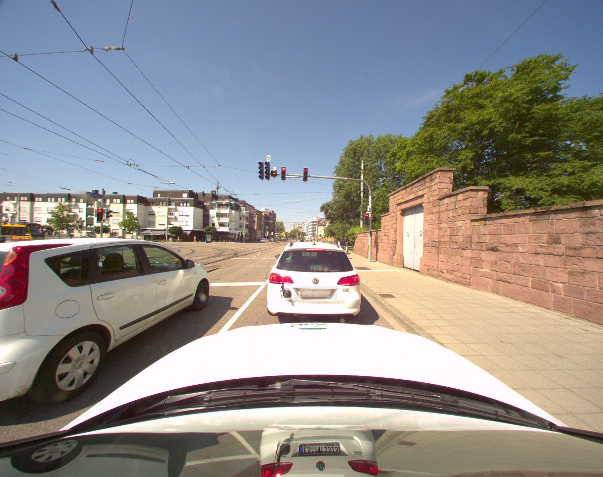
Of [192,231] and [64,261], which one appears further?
[192,231]

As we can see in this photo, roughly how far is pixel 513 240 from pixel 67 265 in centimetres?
758

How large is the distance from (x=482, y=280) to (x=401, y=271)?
3.98 meters

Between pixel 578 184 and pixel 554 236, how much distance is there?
9350 mm

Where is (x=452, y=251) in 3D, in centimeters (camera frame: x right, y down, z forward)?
(465, 46, 715)

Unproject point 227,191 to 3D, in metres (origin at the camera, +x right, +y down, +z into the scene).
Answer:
(-6.37, -3.69, 18.42)

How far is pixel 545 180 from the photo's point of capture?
10.9 meters

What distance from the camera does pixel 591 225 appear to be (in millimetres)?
3704

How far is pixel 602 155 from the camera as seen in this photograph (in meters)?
12.3

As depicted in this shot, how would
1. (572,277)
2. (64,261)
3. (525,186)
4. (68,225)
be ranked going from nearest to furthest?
(64,261), (572,277), (525,186), (68,225)

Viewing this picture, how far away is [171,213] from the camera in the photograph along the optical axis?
215 ft

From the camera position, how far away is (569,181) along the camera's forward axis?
9.84m

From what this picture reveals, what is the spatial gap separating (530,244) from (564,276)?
2.64ft

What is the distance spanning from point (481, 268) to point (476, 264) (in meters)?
0.23

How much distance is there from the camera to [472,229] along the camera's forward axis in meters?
6.35

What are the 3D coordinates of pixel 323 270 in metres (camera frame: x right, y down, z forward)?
(0.29, 0.55, 3.74)

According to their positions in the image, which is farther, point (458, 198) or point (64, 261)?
point (458, 198)

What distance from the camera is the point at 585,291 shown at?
3.75 m

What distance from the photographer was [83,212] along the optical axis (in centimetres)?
6182

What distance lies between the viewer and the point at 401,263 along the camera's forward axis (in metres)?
11.3

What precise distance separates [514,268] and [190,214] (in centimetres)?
7132

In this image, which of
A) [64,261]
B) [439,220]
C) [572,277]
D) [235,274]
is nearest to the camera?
[64,261]
